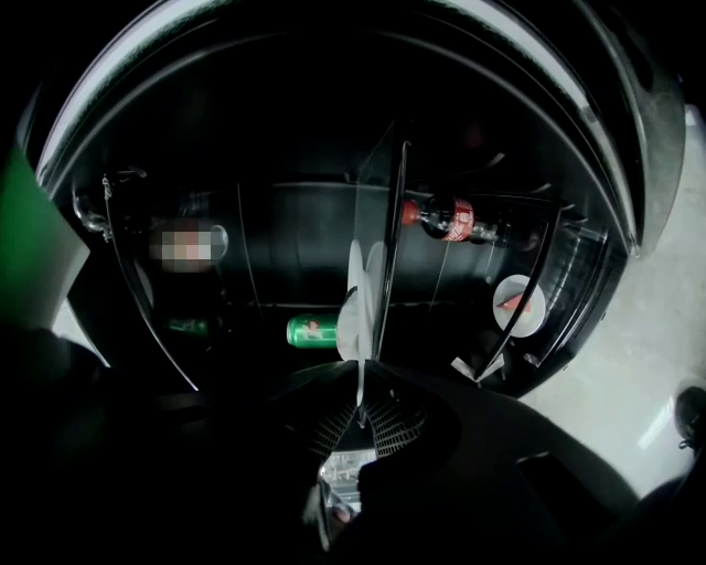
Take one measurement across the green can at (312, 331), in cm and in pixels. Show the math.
True span ≈ 5.6 cm
Opposite edges: (312, 315), (312, 348)
Span in the image = 348 − 315 = 33 px
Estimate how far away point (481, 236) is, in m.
0.197
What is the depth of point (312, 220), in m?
0.283
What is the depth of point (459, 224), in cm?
17.9
